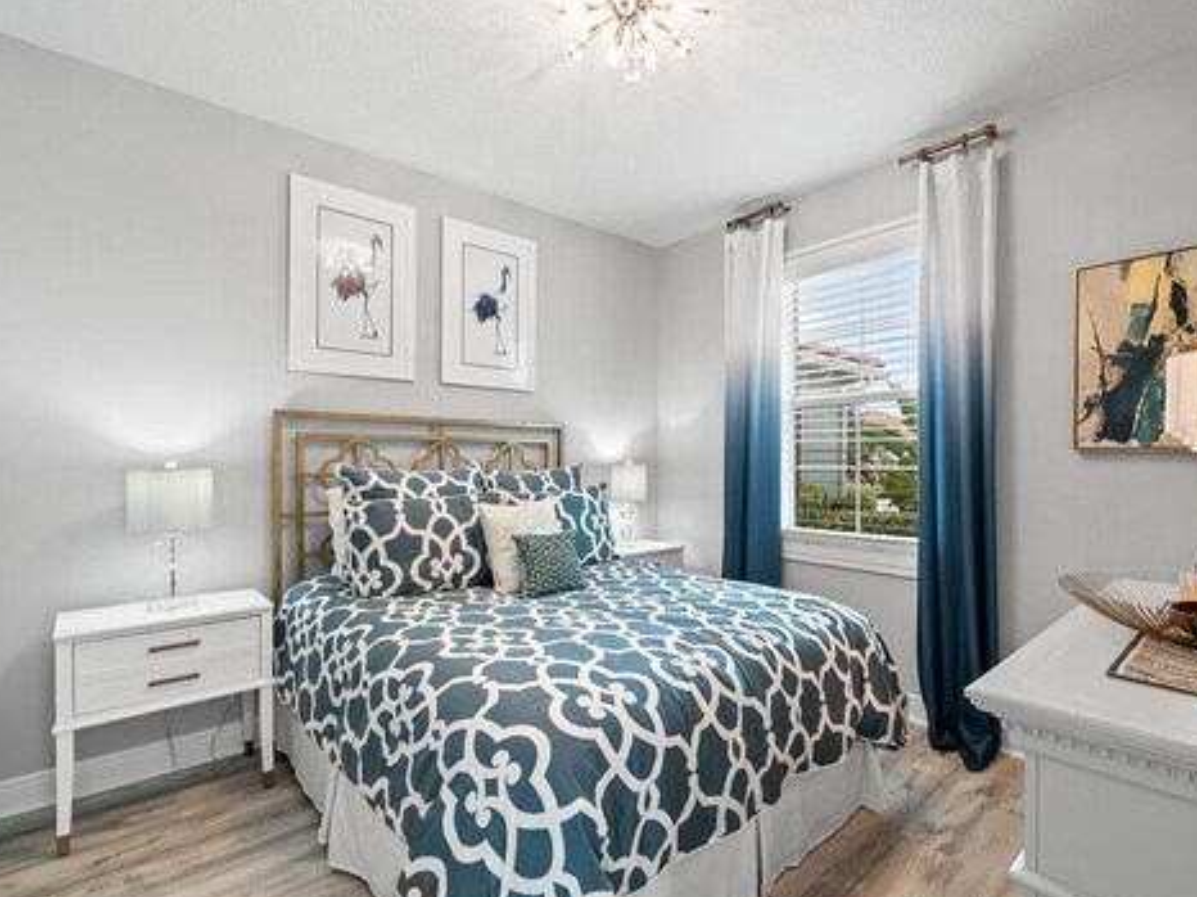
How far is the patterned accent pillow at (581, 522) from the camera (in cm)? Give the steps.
Edges: (579, 488), (594, 564)
Actual size: about 37.4 cm
Size in the image = sqrt((594 - 579)^2 + (564 - 488)^2) = 77 px
Focal length: about 640 px
Depth = focal length * actual size / size in the image = 640 * 37.4 / 77 = 310.9 cm
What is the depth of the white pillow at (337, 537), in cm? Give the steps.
Edges: (334, 486), (341, 577)
Actual size: about 38.6 cm
Size in the image = sqrt((341 - 334)^2 + (577 - 486)^2) = 91 px
Depth = focal length * actual size / size in the image = 640 * 38.6 / 91 = 271.5 cm
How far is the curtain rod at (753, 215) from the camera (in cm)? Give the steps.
Edges: (724, 226), (789, 205)
Actual size: about 39.8 cm
Size in the image = sqrt((789 - 724)^2 + (226 - 205)^2) = 68 px
Depth = focal length * actual size / size in the image = 640 * 39.8 / 68 = 374.6 cm
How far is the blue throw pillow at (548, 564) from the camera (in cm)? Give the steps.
Edges: (544, 533), (552, 595)
Actual size: about 24.9 cm
Size in the image = sqrt((552 - 544)^2 + (595 - 533)^2) = 63 px
Depth = focal length * actual size / size in the image = 640 * 24.9 / 63 = 253.0 cm
